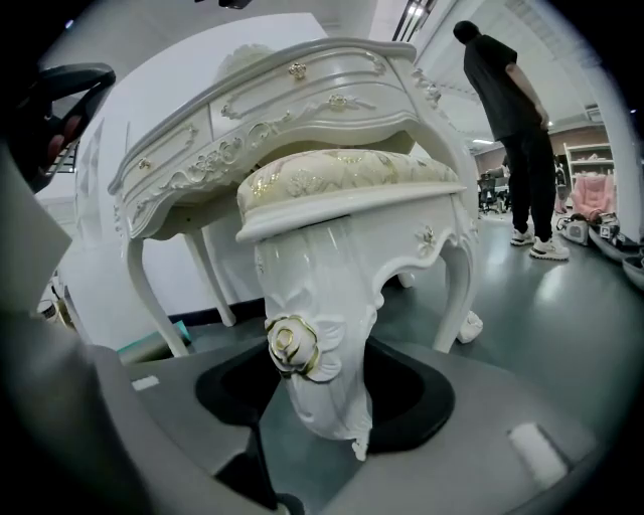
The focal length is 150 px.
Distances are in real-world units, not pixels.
The vector from the spot at (190,289) to the spot at (220,330) has a length of 13.2 in.
The z-distance from the camera to the spot at (251,145) is 8.5 in.
From where the picture was taken, the spot at (220,330) is about 27.2 in away.
Measured in 3D, the distance from the spot at (202,155) to the spot at (239,322) is 31.3 in.
The z-distance from the camera to the spot at (212,275) is 26.1 in.
Along the camera's viewing axis, the spot at (428,144) is 8.5 in out.
